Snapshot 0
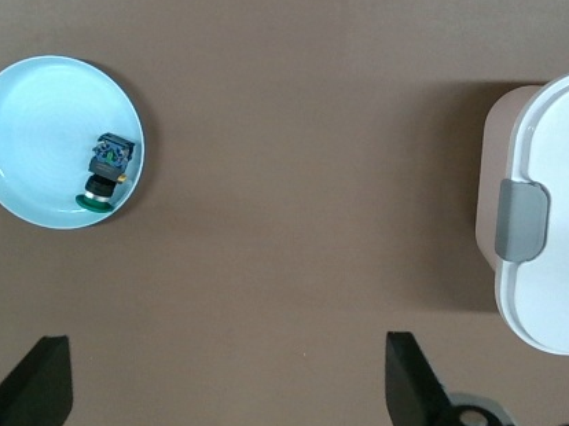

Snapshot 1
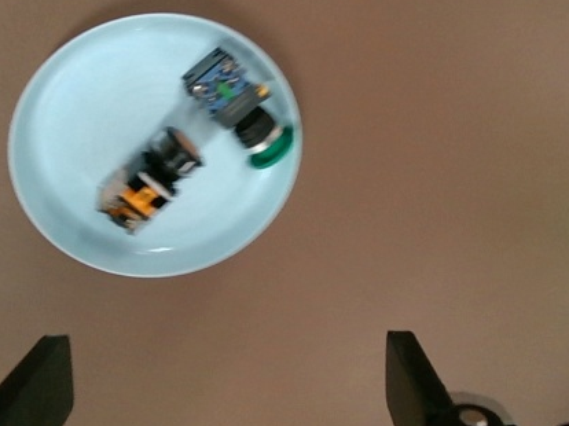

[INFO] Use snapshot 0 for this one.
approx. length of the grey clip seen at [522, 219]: 66 mm.
